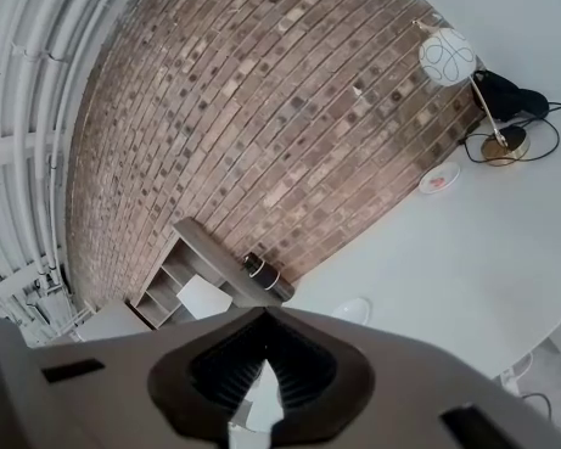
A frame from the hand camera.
Which is farther out, the dish at (354, 309) or the spot at (132, 275)? Reply in plain English.
Answer:
Probably the spot at (132, 275).
Depth reading at the spot at (325, 303)? Reply in plain English.
Answer:
Roughly 21.6 inches from the viewpoint.
Depth-wise, the spot at (425, 181) or the spot at (122, 192): which comes first? Reply in plain English.
Answer:
Looks like the spot at (425, 181).
Are the camera and the spot at (365, 163) separated by more than 10 inches?
Answer:
Yes
Which is farther away in this picture, the spot at (99, 160) or the spot at (424, 247)? Reply in plain English.
Answer:
The spot at (99, 160) is the more distant one.
